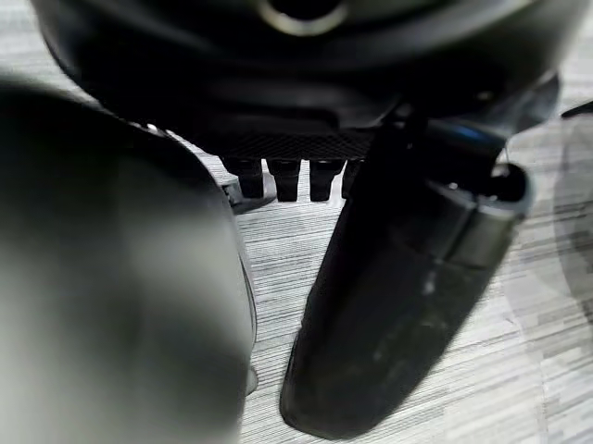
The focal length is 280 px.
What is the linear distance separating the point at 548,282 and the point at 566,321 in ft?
0.42

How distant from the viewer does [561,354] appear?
0.81 m

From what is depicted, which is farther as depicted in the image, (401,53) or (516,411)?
(516,411)

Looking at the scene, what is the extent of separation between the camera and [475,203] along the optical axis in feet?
0.13

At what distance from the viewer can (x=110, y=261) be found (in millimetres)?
80

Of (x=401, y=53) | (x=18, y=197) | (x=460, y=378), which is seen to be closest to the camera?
(x=401, y=53)

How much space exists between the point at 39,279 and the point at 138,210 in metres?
0.03

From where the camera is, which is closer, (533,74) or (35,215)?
(533,74)

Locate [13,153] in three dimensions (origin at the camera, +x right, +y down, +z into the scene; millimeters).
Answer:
(-77, -21, 70)

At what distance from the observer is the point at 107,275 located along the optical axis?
0.08 meters

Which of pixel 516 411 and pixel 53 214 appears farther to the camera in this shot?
pixel 516 411

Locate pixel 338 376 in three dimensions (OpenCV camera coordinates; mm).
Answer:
(6, 31, 62)

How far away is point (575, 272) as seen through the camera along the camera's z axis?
84.1 cm

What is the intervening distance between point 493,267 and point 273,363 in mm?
627

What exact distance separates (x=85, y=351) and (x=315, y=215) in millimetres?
585

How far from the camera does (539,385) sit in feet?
2.57

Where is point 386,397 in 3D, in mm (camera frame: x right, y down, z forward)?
(16, 35, 62)

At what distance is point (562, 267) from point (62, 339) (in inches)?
43.26

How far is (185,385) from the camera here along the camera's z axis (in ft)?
0.30

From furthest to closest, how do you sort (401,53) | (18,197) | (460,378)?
(460,378) → (18,197) → (401,53)

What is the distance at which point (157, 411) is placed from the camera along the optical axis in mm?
83

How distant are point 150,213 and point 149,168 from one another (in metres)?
0.02

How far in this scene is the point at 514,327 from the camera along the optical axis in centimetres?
77.2
